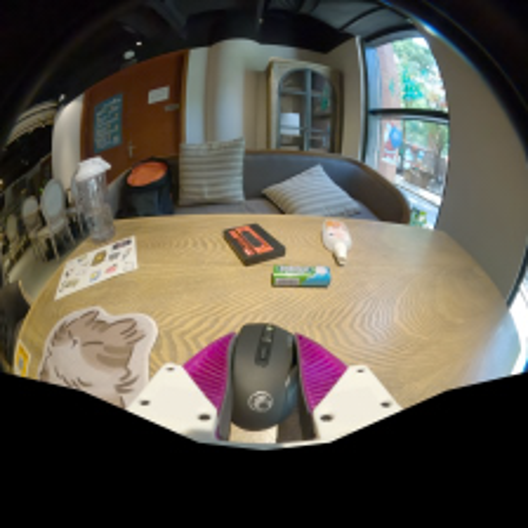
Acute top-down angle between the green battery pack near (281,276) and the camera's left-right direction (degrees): 3
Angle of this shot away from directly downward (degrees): 55
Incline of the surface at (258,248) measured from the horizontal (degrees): 3
